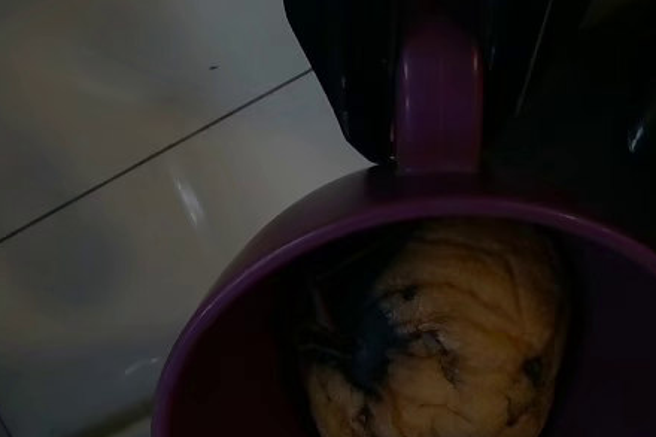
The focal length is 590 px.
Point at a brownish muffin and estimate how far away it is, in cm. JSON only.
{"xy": [431, 346], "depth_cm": 11.2}
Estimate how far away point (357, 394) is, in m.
0.123
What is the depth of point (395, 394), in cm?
11.9
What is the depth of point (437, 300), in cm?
11.0
